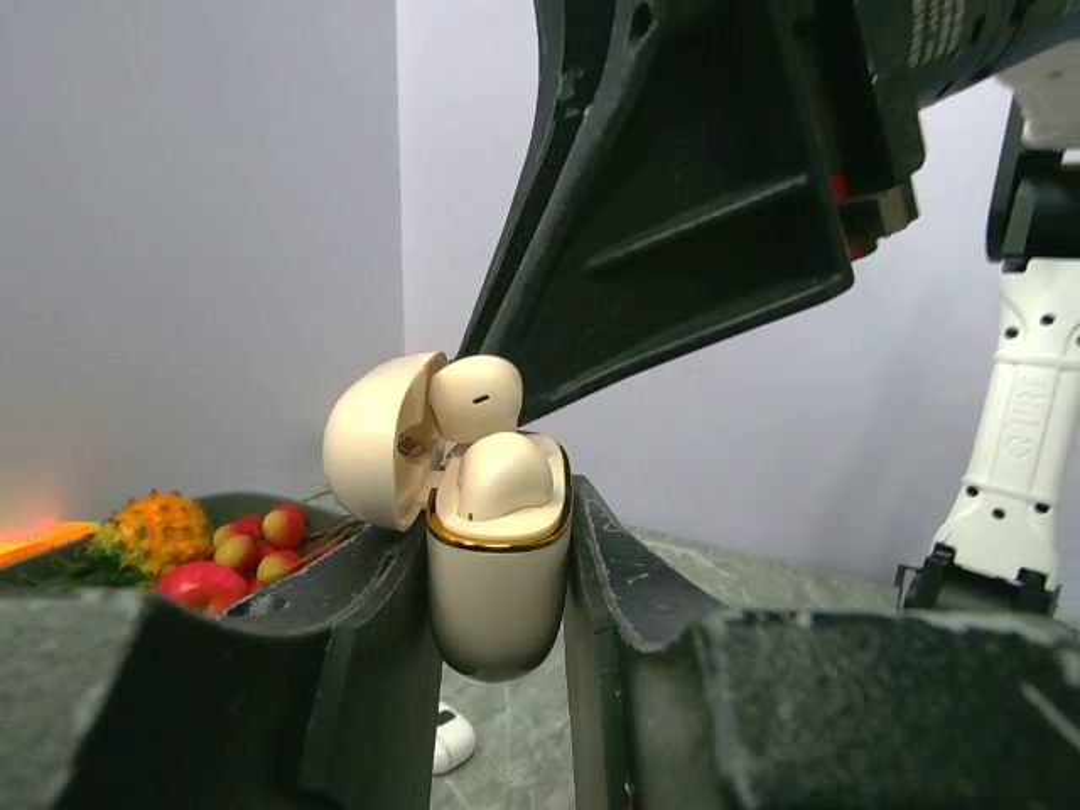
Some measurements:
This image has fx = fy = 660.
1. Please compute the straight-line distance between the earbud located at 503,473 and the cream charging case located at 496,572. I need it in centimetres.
1.5cm
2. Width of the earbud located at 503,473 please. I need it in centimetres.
1.5cm
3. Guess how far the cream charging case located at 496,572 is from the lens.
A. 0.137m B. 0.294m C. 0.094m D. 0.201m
C
